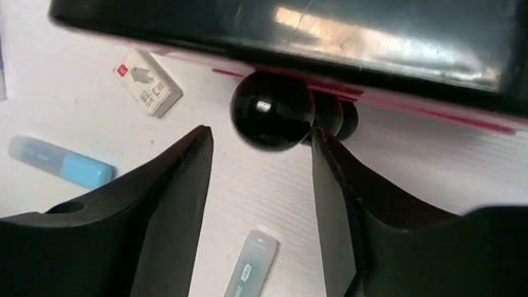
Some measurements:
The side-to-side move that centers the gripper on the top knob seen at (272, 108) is 0.004 metres right.
